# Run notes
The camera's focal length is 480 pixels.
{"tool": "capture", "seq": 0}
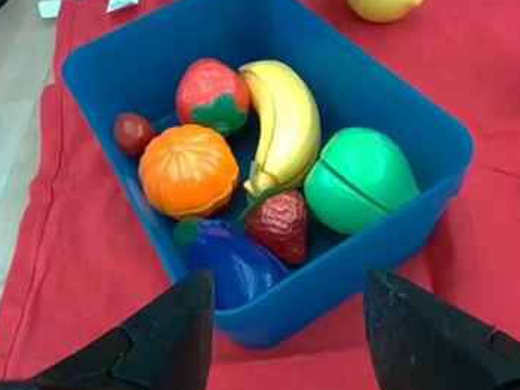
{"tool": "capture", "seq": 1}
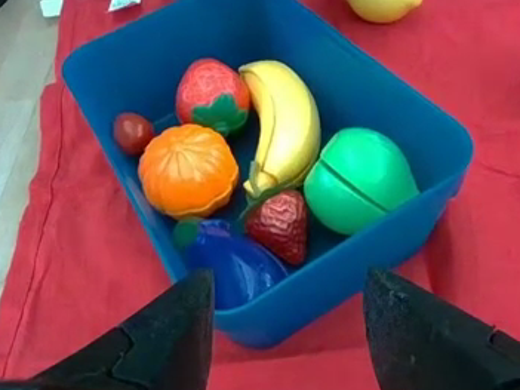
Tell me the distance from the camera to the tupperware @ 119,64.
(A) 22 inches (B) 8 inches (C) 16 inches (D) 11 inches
(D) 11 inches
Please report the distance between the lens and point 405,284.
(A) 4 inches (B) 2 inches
(A) 4 inches
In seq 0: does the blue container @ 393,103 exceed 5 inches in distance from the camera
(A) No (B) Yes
(B) Yes
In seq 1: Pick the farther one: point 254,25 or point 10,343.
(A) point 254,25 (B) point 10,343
(A) point 254,25
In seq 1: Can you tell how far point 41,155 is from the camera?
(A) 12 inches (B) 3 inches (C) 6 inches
(A) 12 inches
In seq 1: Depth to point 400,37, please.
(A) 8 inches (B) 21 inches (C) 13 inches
(C) 13 inches
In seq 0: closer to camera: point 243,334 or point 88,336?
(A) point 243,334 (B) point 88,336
(A) point 243,334
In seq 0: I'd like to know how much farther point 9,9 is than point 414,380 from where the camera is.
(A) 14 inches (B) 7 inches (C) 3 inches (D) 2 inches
(A) 14 inches
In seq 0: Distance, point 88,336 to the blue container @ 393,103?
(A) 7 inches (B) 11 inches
(A) 7 inches
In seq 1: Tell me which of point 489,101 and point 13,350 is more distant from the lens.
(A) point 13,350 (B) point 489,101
(B) point 489,101
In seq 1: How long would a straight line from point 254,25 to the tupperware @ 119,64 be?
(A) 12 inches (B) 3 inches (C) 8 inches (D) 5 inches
(B) 3 inches
